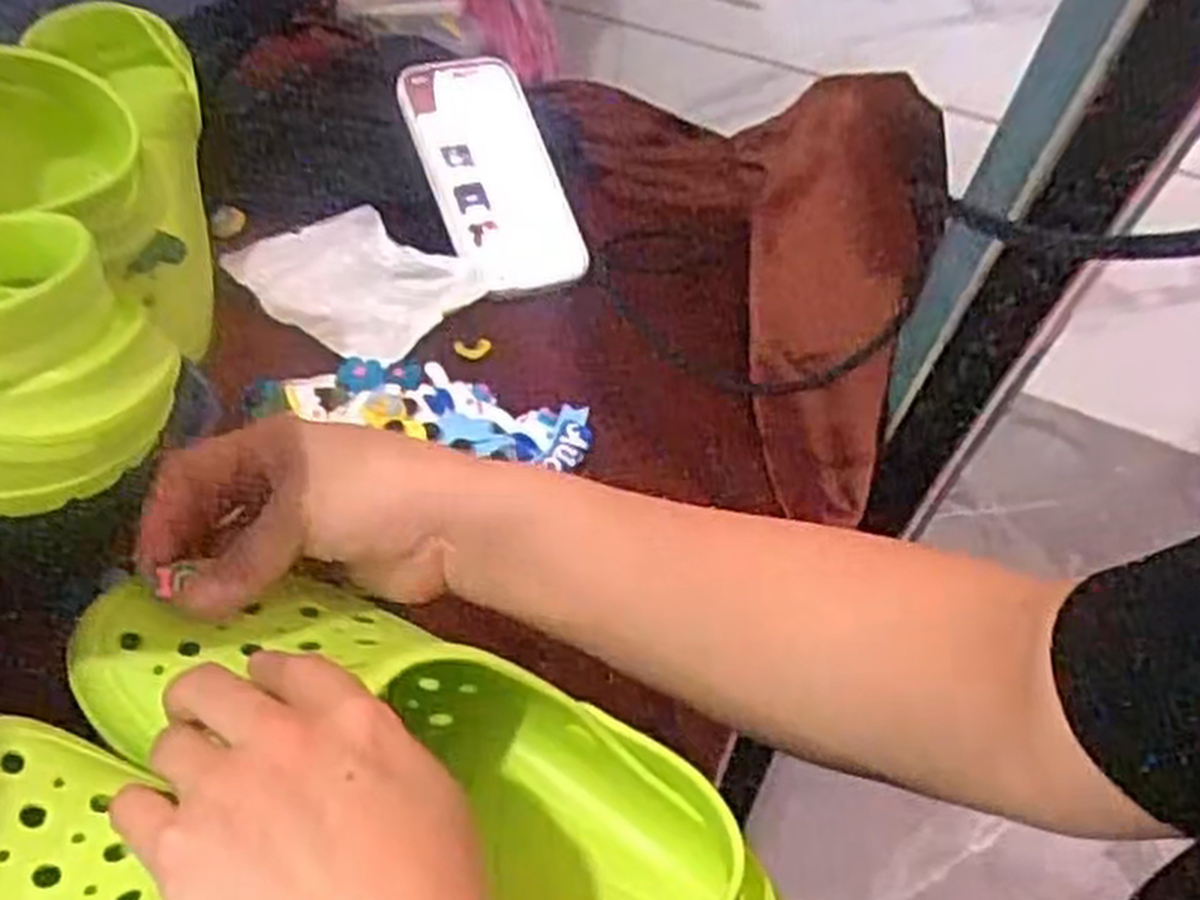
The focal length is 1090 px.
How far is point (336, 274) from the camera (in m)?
0.66
